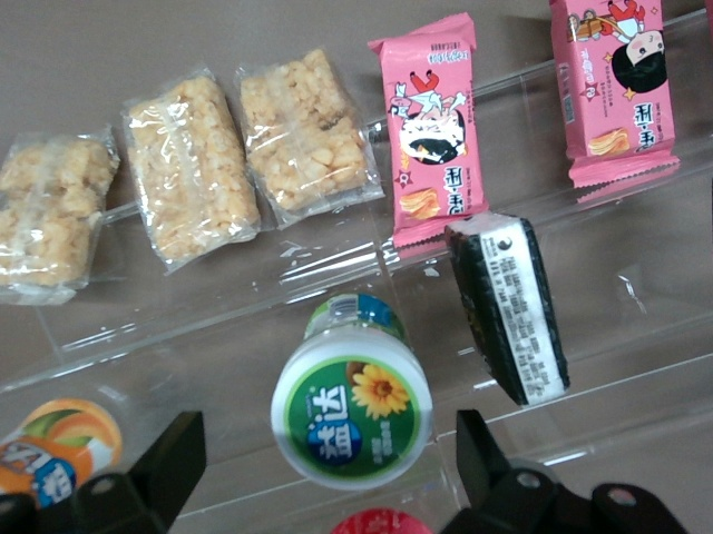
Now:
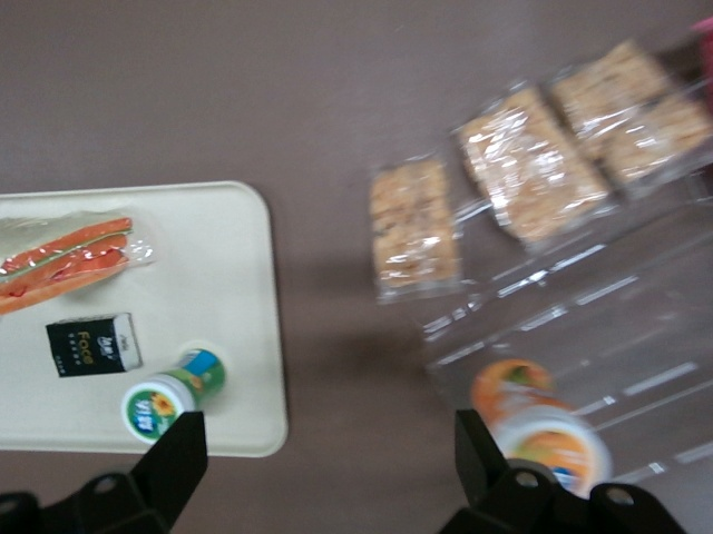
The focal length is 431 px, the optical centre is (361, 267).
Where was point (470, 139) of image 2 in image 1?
[133, 122]
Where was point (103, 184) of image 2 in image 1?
out of view
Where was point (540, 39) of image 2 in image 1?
[246, 28]
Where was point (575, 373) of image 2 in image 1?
[249, 422]
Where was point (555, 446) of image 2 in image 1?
out of view
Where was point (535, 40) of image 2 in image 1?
[240, 28]
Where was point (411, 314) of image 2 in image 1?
[66, 323]
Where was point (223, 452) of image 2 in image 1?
out of view
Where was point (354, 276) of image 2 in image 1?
hidden
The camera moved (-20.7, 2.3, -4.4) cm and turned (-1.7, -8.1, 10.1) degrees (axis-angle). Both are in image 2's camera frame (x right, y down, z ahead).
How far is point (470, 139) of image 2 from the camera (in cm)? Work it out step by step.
Match in image 1: (133, 122)
Lens distortion: small
Without the rotation = (133, 122) rotated by (1.7, 8.1, -10.1) degrees = (183, 152)
Parallax in x = 183 - 470 = -287 px
Pixels from centre = 183 - 361 = -178 px
Depth = (focal length × move right - pixels from centre × move ahead) / parallax = (431 × (-20.7) - (-178) × (-4.4)) / (-287) = (-8921.7 - 783.2) / (-287) = -9704.9 / (-287) = 33.8 cm
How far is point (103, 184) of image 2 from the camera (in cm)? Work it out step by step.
Match in image 1: out of view, so can't triangulate
Depth by eye ≈ 40.3 cm
